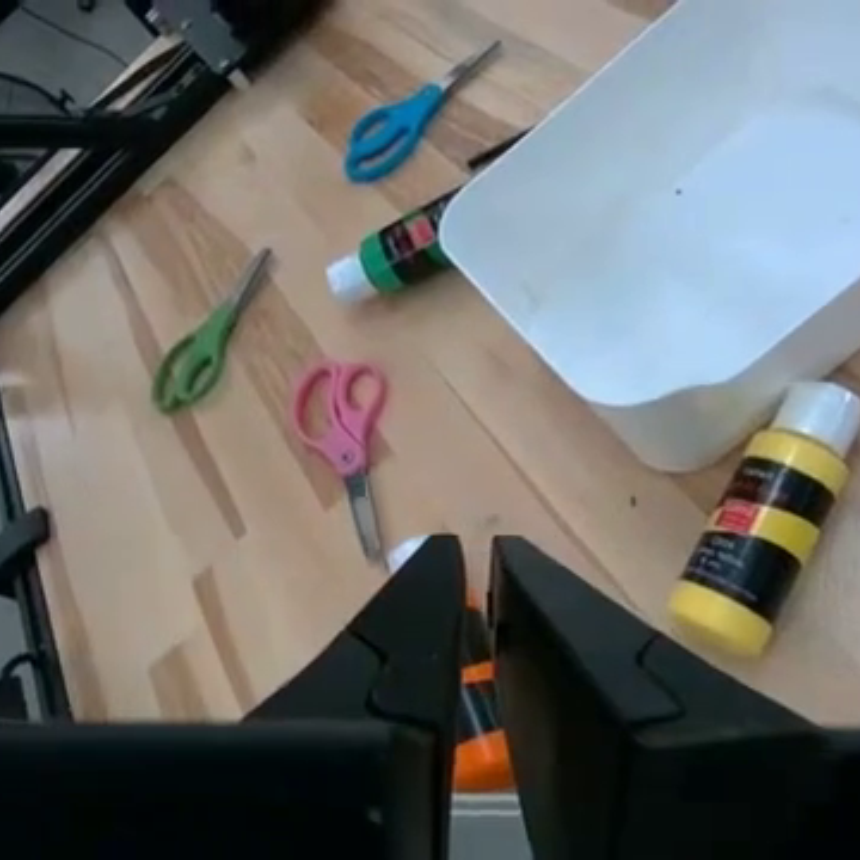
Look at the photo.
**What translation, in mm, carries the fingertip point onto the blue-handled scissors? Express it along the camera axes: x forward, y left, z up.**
(389, 19, 215)

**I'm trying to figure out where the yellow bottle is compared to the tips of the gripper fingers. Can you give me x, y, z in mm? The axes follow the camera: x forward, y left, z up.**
(150, -107, -18)

